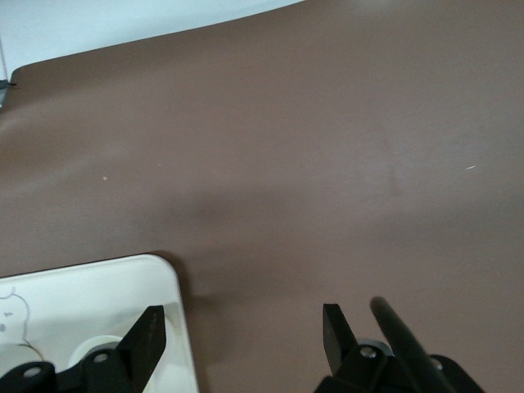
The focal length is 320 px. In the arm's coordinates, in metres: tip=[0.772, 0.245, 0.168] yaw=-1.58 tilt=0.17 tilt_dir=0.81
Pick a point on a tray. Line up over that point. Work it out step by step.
Tray: at (99, 299)
Spot straight below the gripper: (272, 254)
Gap right in the picture ≈ -0.194 m
Gap up in the picture ≈ -0.052 m
Picture right, in the arm's axes = (cos(yaw), sin(yaw)) = (cos(-1.58), sin(-1.58)) = (-0.009, -1.000)
Picture up, in the arm's axes = (-sin(yaw), cos(yaw)) = (1.000, -0.009)
Move = gap right × picture right + gap up × picture up = -0.194 × (-0.009, -1.000) + (-0.052) × (1.000, -0.009) = (-0.050, 0.194) m
New position = tip + move = (0.772, 0.245) + (-0.050, 0.194) = (0.722, 0.439) m
Length of the move = √((-0.050)² + 0.194²) = 0.200 m
Lined up before the move (within 0.02 m)? 0.200 ≥ 0.02, so no
